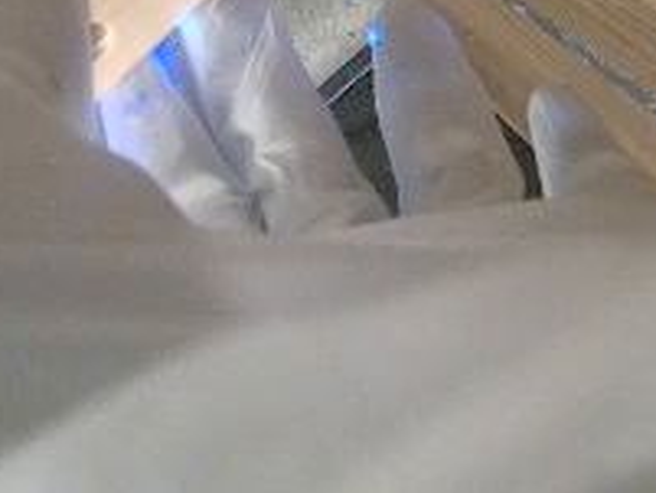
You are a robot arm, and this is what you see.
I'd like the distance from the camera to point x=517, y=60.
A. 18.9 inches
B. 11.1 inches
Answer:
A
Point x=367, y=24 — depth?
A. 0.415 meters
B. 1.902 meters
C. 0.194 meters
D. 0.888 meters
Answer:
D
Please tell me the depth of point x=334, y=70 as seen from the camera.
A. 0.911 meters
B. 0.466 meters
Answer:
A
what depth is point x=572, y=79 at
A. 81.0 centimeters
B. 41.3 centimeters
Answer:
B
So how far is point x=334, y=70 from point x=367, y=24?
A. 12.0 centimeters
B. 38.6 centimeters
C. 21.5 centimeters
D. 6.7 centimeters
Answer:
D
